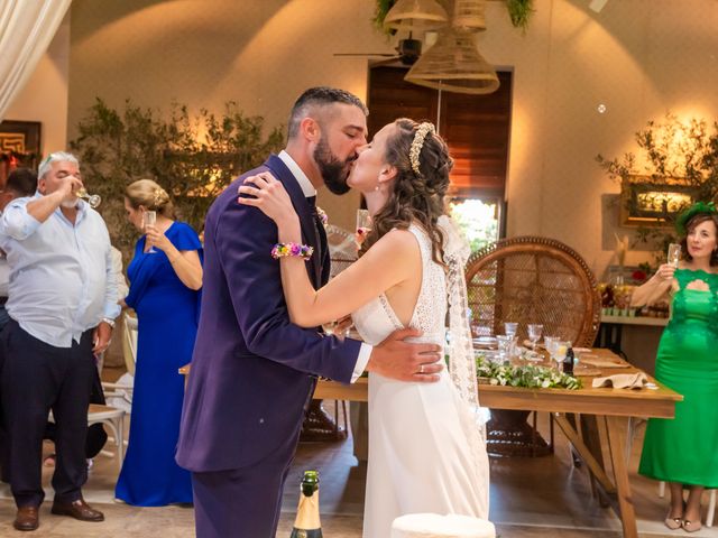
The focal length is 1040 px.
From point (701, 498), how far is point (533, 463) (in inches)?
48.3

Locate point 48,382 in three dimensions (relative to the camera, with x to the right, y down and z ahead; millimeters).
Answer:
(-1418, 521, 4773)

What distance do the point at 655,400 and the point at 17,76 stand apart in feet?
9.88

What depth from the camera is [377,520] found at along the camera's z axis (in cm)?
274

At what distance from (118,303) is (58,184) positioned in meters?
0.87

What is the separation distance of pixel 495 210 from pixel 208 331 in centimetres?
859

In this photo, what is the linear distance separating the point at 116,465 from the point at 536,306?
2719mm

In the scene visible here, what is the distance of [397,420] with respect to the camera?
2697 mm

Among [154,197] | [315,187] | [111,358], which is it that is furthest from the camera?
[111,358]

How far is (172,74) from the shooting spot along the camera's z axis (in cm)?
1088

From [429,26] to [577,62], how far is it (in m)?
4.43

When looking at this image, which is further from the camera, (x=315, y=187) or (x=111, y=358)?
(x=111, y=358)

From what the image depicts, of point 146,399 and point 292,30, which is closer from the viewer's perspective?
point 146,399

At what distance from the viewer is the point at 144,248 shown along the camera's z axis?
5336 mm

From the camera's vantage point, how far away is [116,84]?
1086 cm

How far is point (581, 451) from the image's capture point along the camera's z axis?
5.53 metres

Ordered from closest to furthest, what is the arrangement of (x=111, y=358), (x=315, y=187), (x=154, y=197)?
1. (x=315, y=187)
2. (x=154, y=197)
3. (x=111, y=358)

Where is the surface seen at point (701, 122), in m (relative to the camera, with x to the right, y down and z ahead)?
(3.45, -1.47, 10.51)

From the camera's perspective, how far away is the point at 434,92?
10867 millimetres

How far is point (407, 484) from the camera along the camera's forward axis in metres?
2.71

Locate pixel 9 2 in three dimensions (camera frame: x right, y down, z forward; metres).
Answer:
(-1.37, -1.04, 4.08)

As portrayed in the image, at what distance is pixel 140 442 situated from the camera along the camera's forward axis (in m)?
5.28
